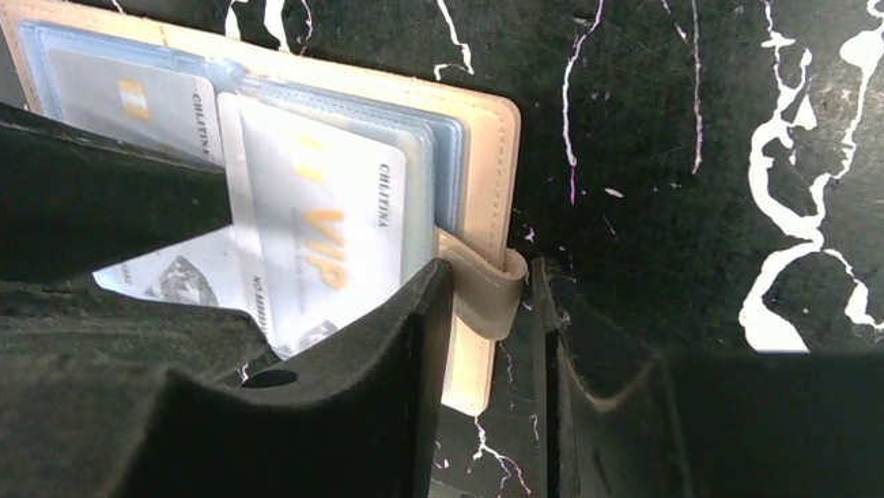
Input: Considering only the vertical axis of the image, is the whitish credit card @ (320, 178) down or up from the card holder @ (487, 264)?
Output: up
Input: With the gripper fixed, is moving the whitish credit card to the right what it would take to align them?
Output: Yes
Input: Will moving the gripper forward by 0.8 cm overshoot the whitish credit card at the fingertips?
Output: No
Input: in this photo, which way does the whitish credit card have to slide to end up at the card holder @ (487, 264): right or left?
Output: right
